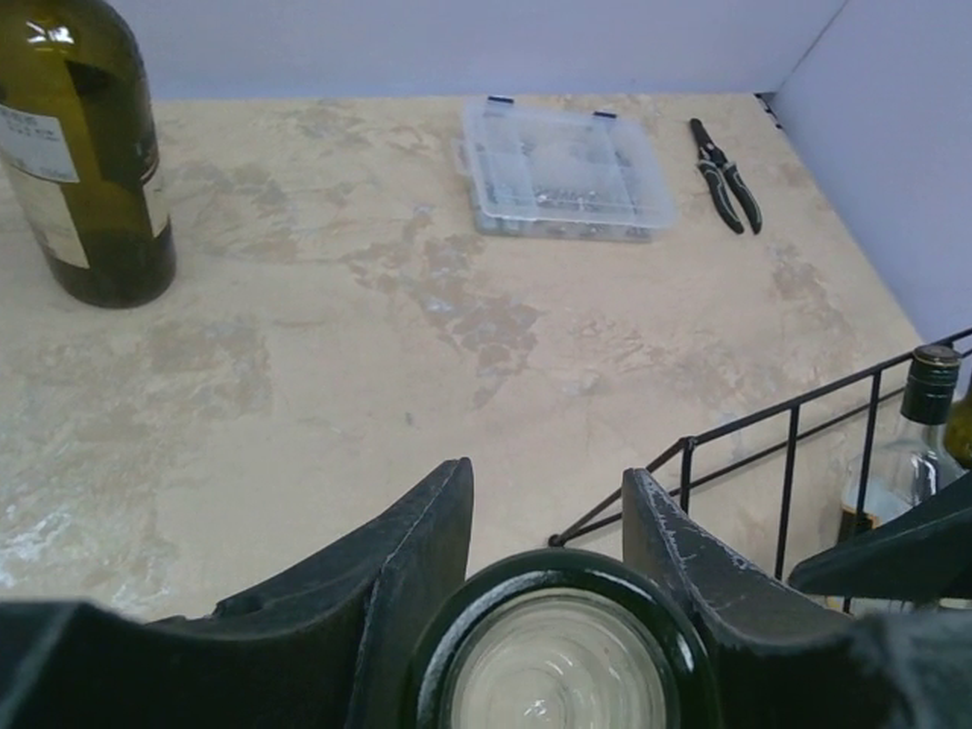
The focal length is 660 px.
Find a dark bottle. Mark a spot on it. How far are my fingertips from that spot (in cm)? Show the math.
Where the fingertips would meet: at (548, 476), depth ≈ 14.8 cm
Dark bottle: at (43, 52), depth ≈ 29.6 cm
Ahead = object depth - fingertip depth = 29.6 - 14.8 = 14.8 cm
Right of the fingertips ≈ -23.8 cm
Down from the fingertips ≈ -16.8 cm
Total distance = √(ahead² + right² + down²) = √(14.8² + (-23.8)² + (-16.8)²) = 32.7 cm
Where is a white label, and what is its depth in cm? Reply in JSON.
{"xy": [29, 140], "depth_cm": 31.9}
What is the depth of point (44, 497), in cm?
38.5
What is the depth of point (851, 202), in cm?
90.2
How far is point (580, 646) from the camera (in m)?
0.09
